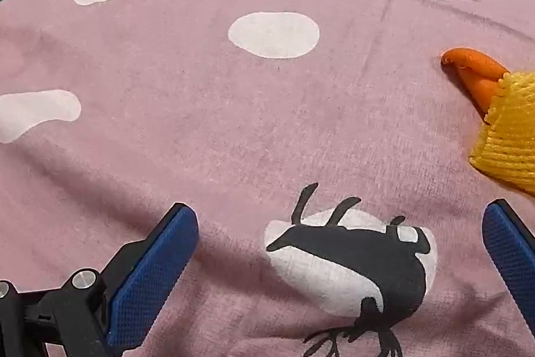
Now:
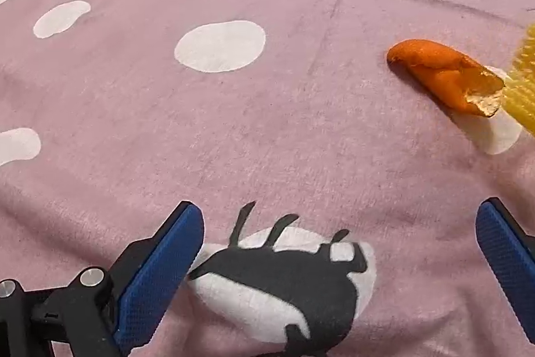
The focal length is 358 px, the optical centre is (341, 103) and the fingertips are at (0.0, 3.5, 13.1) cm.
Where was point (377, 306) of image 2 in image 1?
[440, 285]
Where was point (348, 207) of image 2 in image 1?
[405, 195]
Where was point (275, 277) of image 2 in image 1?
[350, 253]
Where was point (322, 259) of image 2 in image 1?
[391, 239]
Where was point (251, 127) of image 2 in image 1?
[311, 113]
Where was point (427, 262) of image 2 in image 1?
[476, 251]
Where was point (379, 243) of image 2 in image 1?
[434, 230]
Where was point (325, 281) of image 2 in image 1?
[395, 259]
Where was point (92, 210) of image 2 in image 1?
[144, 178]
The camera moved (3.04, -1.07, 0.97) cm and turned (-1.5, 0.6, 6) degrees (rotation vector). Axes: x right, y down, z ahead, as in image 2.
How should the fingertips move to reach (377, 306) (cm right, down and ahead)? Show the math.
In image 1: (440, 285)
Lens distortion: too large to triangulate
Estimated depth ≈ 11.2 cm
Right of the camera ≈ 1.3 cm
Down from the camera ≈ 7.2 cm
From the fingertips = (right, down, depth) − fingertips = (1.3, 7.2, 11.2) − (0.0, 3.5, 13.1) = (1.3, 3.7, -1.9) cm
Would closing now pinch that exact spot? no
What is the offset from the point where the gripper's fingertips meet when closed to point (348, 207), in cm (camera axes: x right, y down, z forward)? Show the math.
In image 1: (405, 195)
Lens distortion: small
With the camera's turn undone = (405, 195) rotated by (1.5, -0.6, -6) degrees = (409, 178)
Shift in x = 409 − 348 = 61 px
Pixels from centre = 409 − 341 = 68 px
Depth = (focal length × move right − pixels from centre × move ahead) / shift = (358 × 3.04 − 68 × 0.97) / 61 = (1088.32 − 65.96) / 61 = 1022.36 / 61 = 16.8 cm
Right of the camera ≈ 0.4 cm
Down from the camera ≈ 5.0 cm
From the fingertips = (right, down, depth) − fingertips = (0.4, 5.0, 16.8) − (0.0, 3.5, 13.1) = (0.4, 1.5, 3.7) cm
Would closing now pinch that exact spot? no
